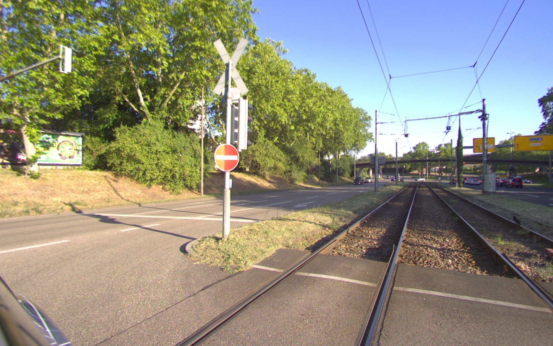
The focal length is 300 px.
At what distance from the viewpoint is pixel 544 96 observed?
6418cm

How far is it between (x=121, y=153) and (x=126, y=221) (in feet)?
51.8

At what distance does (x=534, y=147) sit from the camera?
38288 millimetres

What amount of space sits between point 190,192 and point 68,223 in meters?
15.5

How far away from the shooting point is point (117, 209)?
16606 mm

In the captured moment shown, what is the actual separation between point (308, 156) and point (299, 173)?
13.3ft

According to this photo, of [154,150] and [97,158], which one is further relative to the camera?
[97,158]

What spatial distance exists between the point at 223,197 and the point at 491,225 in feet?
65.8

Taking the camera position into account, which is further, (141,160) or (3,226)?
(141,160)

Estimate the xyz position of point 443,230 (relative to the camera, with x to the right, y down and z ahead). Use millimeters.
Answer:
(5314, 1765, 9441)

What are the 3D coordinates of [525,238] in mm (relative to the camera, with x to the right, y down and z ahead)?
(6924, 1760, 8248)

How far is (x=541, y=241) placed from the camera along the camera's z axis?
782 centimetres

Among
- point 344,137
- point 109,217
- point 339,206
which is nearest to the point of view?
point 109,217

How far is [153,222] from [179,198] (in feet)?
40.8

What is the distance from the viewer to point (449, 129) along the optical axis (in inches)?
998

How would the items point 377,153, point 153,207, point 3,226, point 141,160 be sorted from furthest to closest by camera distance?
point 377,153
point 141,160
point 153,207
point 3,226

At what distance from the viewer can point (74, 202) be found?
657 inches

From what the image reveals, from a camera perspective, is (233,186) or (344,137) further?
(344,137)

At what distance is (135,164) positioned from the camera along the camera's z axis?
76.5 feet

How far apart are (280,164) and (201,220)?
31024mm

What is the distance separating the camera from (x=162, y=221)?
10841 mm

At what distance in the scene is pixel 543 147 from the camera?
37.8 metres

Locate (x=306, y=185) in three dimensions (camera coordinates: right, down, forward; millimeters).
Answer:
(5434, 2148, 52742)
